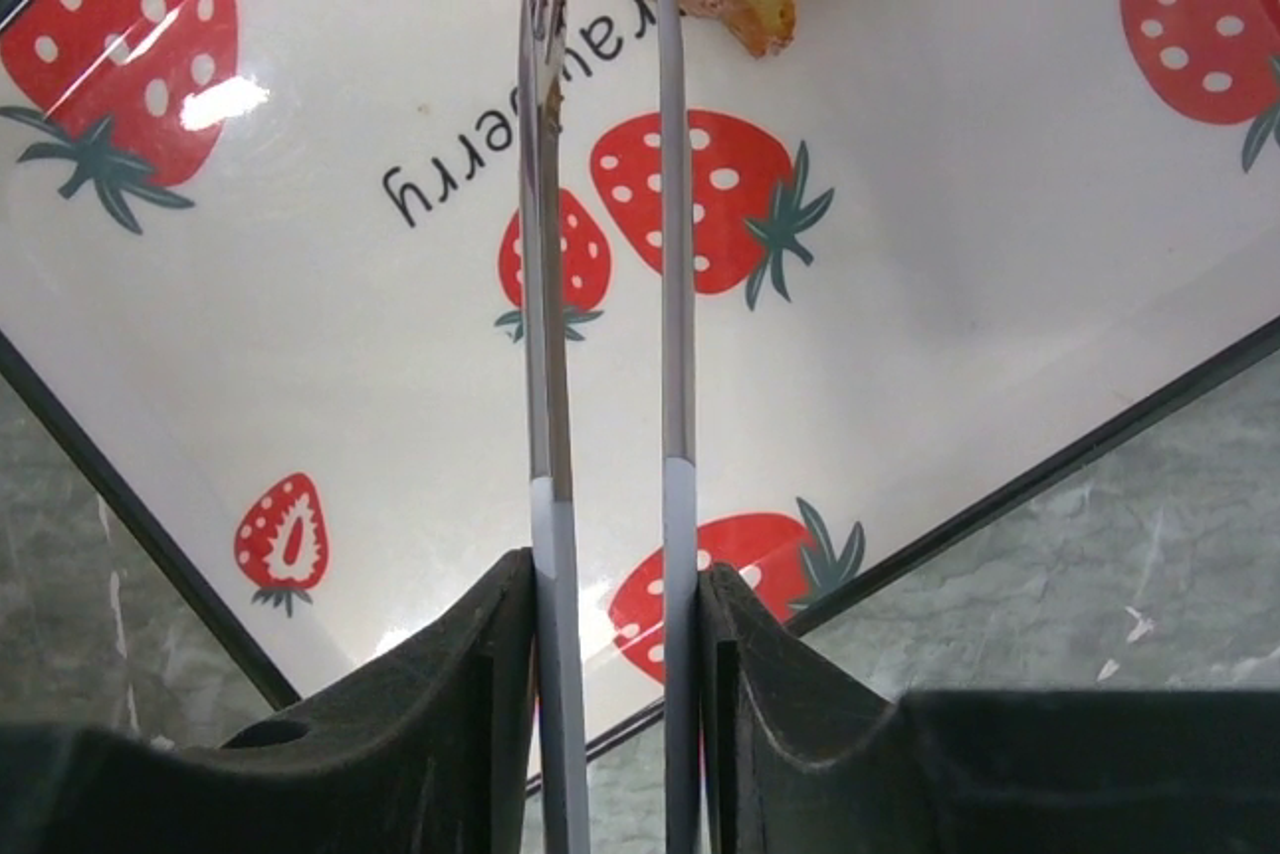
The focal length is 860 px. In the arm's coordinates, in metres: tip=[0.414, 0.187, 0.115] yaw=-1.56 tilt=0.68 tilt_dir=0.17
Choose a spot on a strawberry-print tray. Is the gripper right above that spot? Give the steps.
Strawberry-print tray: at (1041, 199)
Where the gripper would land: (685, 464)
Gap right in the picture ≈ 0.093 m
Gap up in the picture ≈ 0.073 m
Picture right, in the arm's axes = (cos(yaw), sin(yaw)) = (cos(-1.56), sin(-1.56)) = (0.011, -1.000)
Picture up, in the arm's axes = (-sin(yaw), cos(yaw)) = (1.000, 0.011)
Move = gap right × picture right + gap up × picture up = 0.093 × (0.011, -1.000) + 0.073 × (1.000, 0.011) = (0.074, -0.092) m
Target = tip + move = (0.414, 0.187) + (0.074, -0.092) = (0.488, 0.095) m
Length of the move = √(0.074² + (-0.092)²) = 0.118 m
Lined up (within 0.02 m)? 0.118 ≥ 0.02, so no
